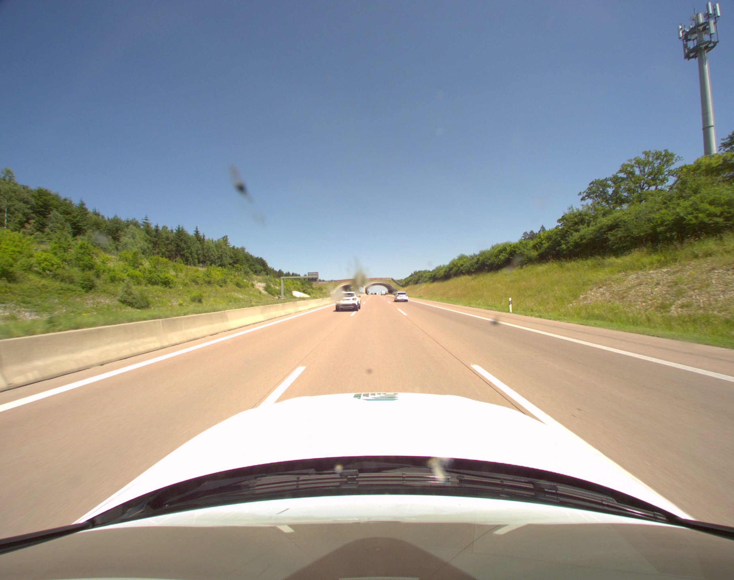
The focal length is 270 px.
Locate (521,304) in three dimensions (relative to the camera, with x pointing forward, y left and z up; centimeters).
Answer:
(2245, -1219, -127)

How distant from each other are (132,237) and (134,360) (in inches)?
3316

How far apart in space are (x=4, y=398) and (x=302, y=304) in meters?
19.5

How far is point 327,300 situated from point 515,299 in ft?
72.8

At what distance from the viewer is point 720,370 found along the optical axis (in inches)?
193

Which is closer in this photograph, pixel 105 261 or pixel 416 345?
pixel 416 345

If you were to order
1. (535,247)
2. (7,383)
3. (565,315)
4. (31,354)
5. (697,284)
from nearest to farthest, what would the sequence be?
(7,383)
(31,354)
(697,284)
(565,315)
(535,247)

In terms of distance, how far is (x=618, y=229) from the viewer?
22222mm

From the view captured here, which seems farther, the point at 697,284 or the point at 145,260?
the point at 145,260

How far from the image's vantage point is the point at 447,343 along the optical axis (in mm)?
7893

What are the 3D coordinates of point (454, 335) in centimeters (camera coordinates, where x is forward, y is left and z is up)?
(922, -276, -156)

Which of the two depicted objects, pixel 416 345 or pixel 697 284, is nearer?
pixel 416 345

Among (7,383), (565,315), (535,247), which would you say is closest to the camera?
(7,383)

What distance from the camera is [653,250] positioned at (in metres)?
18.6

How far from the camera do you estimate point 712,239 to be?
605 inches

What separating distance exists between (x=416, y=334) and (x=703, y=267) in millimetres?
15920

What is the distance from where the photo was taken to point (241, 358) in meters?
6.47

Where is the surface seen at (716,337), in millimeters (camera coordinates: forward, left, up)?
(7515, -9432, -1319)

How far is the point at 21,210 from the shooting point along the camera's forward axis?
158 feet

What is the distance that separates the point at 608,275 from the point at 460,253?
55780mm

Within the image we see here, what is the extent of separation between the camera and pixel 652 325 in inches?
432

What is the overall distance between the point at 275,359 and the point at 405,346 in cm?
335

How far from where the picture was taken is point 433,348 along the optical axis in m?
7.20
